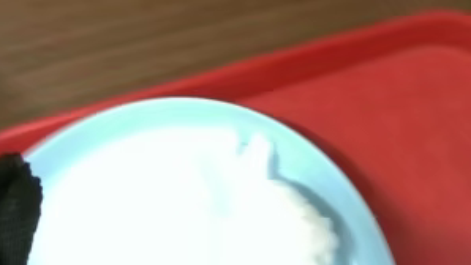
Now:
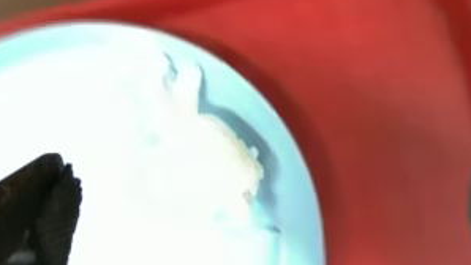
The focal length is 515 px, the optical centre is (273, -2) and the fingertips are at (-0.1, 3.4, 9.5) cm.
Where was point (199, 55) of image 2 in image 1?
[270, 126]
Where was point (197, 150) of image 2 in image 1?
[268, 217]
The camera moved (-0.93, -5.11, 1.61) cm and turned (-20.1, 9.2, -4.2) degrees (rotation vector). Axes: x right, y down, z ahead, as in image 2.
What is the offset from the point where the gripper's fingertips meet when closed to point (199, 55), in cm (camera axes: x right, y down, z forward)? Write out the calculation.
Match in image 1: (270, 126)
Lens distortion: small
Without the rotation = (270, 126) rotated by (20.1, -9.2, 4.2) degrees = (184, -61)
Shift in y = -61 - 55 = -116 px
Pixels from centre = -61 - (-2) = -59 px
Depth = (focal length * move down - pixels from centre * move ahead) / shift = (515 * (-5.11) - (-59) * 1.61) / (-116) = (-2631.65 - (-94.99)) / (-116) = -2536.66 / (-116) = 21.9 cm
Right of the camera = (x - centre x) * depth / focal length = (199 - 273) * 21.9 / 515 = -3.1 cm
Down from the camera = (y - centre y) * depth / focal length = (55 - (-2)) * 21.9 / 515 = 2.4 cm
Offset = (right, down, depth) - fingertips = (-3.1, 2.4, 21.9) - (-0.1, 3.4, 9.5) = (-3.0, -1.0, 12.4) cm
Would closing now pinch that exact spot? no
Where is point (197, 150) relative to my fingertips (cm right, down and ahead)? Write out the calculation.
Match in image 1: (268, 217)
Lens distortion: small
Without the rotation = (268, 217) rotated by (20.1, -9.2, 4.2) degrees = (179, 22)
Shift in y = 22 - 150 = -128 px
Pixels from centre = 22 - (-2) = 24 px
Depth = (focal length * move down - pixels from centre * move ahead) / shift = (515 * (-5.11) - 24 * 1.61) / (-128) = (-2631.65 - 38.64) / (-128) = -2670.29 / (-128) = 20.9 cm
Right of the camera = (x - centre x) * depth / focal length = (197 - 273) * 20.9 / 515 = -3.1 cm
Down from the camera = (y - centre y) * depth / focal length = (150 - (-2)) * 20.9 / 515 = 6.2 cm
Offset = (right, down, depth) - fingertips = (-3.1, 6.2, 20.9) - (-0.1, 3.4, 9.5) = (-3.0, 2.8, 11.4) cm
Would closing now pinch that exact spot? no
